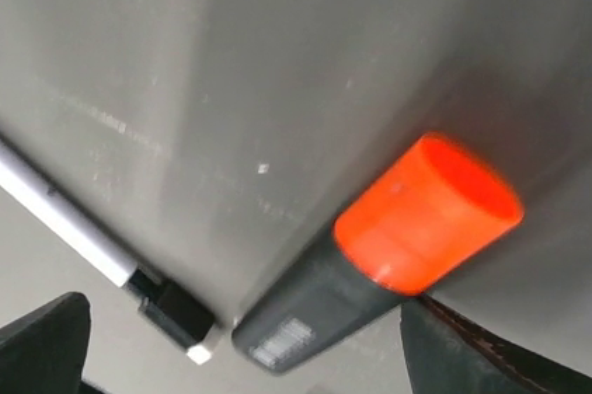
Is the orange-capped highlighter near (x=441, y=205)'s width under 0.42in?
No
How far does the camera sit from the orange-capped highlighter near (x=441, y=205)? [inches]
4.3in
